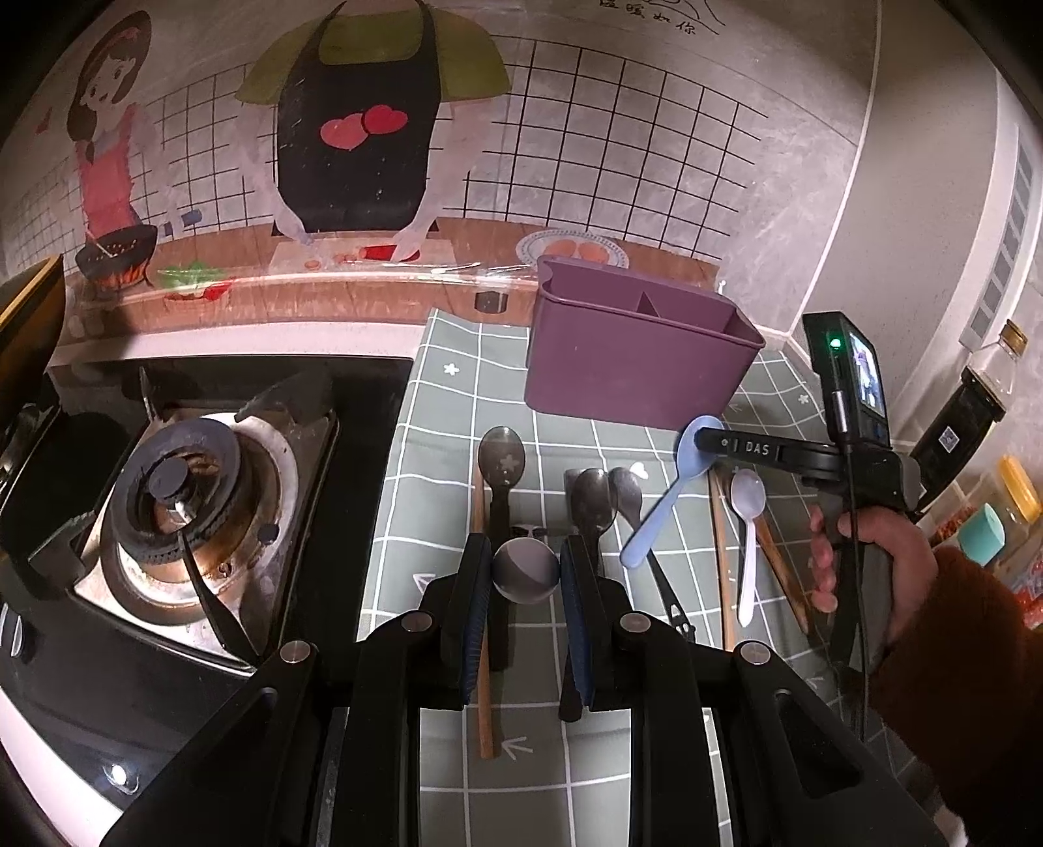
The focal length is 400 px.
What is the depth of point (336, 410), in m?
0.295
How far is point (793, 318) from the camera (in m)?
0.428
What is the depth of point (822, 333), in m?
0.181
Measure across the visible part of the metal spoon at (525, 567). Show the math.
Real span ≈ 2.2 cm
Edges: (525, 535), (525, 604)
Span in the image = 604 - 535 = 69 px
